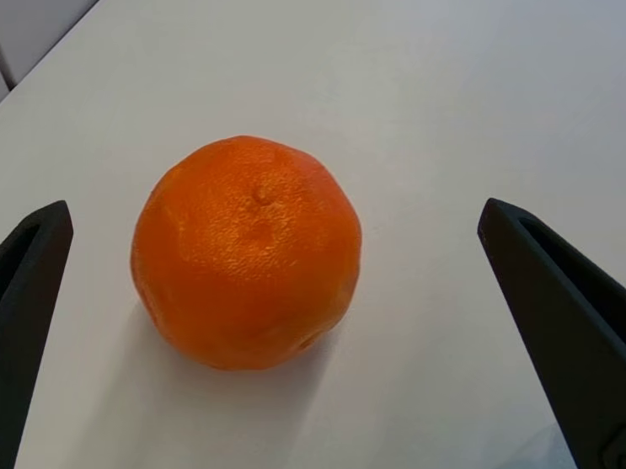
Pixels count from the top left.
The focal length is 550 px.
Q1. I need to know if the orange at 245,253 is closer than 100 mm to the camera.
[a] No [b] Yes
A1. a

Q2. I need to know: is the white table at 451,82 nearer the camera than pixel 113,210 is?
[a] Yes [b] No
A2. b

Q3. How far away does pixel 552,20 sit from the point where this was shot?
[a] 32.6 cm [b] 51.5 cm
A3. a

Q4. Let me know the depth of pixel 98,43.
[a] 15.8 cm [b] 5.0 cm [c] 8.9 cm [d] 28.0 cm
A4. d

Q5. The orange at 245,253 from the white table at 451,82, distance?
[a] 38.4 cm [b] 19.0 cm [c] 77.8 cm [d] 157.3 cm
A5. b

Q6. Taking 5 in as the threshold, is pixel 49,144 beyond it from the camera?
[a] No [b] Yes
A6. b

